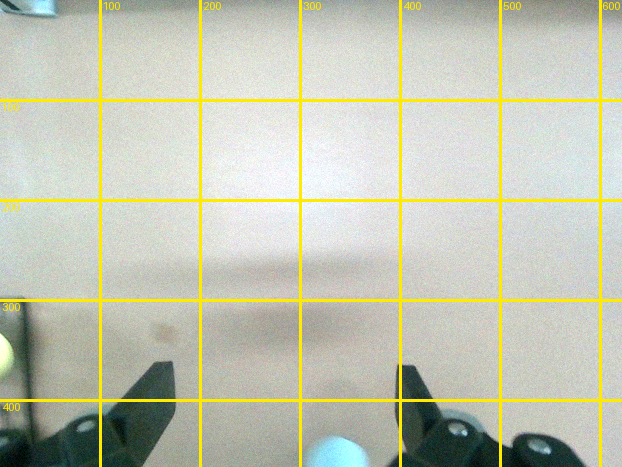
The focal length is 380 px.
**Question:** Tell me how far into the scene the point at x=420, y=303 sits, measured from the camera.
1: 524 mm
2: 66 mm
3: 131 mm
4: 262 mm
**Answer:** 1

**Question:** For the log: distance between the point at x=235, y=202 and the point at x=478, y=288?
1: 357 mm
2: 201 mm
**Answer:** 1

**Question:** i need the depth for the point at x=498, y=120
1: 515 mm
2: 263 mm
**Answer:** 1

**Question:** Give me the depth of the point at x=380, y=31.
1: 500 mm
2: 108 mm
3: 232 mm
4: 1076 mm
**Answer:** 1

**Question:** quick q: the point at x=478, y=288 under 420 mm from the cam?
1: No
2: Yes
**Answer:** 1

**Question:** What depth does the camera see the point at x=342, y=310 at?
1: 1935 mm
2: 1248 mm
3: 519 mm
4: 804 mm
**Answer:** 3

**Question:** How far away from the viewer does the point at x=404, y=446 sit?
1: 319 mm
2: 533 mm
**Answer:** 2

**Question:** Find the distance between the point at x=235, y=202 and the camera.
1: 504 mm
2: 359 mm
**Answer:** 1

